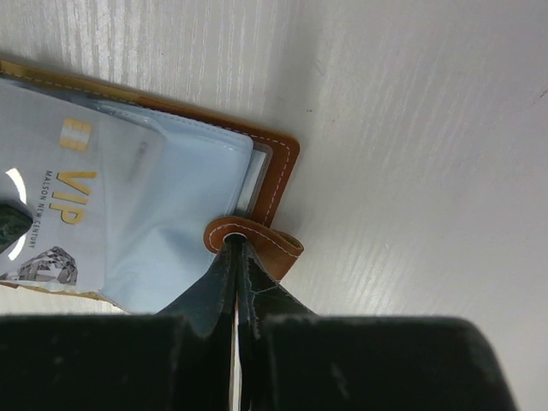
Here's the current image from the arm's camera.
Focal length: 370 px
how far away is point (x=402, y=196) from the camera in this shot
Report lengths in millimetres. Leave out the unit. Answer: 148
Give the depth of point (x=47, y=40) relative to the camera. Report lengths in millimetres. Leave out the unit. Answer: 108
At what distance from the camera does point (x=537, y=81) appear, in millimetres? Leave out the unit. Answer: 127
